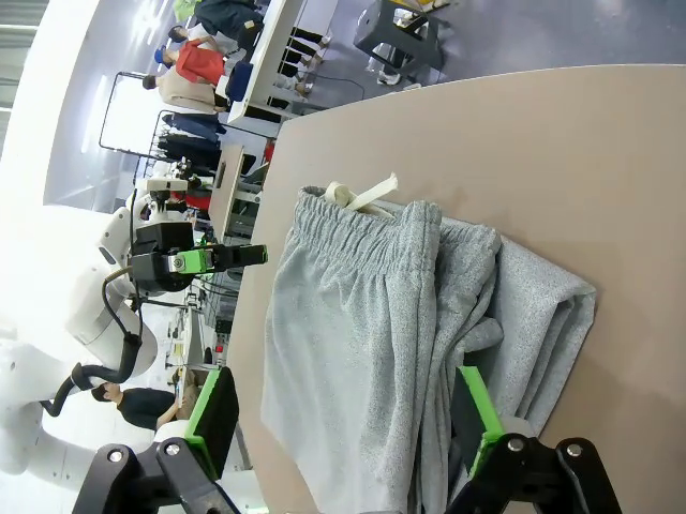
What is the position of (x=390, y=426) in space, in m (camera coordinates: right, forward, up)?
(0.023, 0.182, -0.080)

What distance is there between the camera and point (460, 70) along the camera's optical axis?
1.571 m

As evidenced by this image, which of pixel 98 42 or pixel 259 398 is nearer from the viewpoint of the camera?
pixel 259 398

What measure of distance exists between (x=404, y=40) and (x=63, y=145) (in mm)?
3818

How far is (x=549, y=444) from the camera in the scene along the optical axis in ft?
0.504

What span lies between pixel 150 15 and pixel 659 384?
637.3cm

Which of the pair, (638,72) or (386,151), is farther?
(386,151)

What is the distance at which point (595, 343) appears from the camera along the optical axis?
0.146 m

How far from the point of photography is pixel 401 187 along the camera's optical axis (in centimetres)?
32.0

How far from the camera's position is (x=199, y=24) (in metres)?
3.236

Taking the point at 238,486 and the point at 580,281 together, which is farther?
the point at 238,486

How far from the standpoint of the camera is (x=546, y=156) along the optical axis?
0.188 metres

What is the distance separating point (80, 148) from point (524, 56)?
489.1cm

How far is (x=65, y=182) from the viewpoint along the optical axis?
12.427 ft

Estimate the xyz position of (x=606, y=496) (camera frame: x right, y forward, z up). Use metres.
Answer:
(0.063, 0.065, -0.055)

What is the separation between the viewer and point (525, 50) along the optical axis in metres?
1.213

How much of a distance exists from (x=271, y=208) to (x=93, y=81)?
14.783ft

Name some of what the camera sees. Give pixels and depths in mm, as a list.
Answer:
- training pants (386,343): 200 mm
